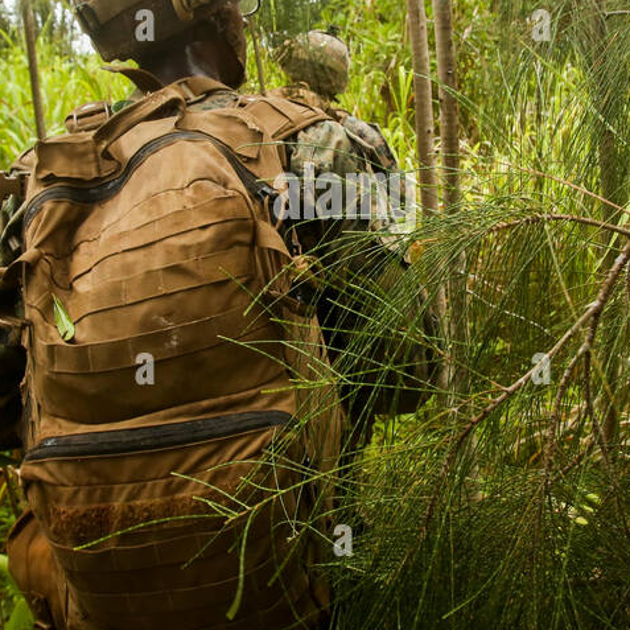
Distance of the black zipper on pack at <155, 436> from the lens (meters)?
1.21 meters

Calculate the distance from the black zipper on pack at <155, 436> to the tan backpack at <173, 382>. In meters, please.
0.06 meters

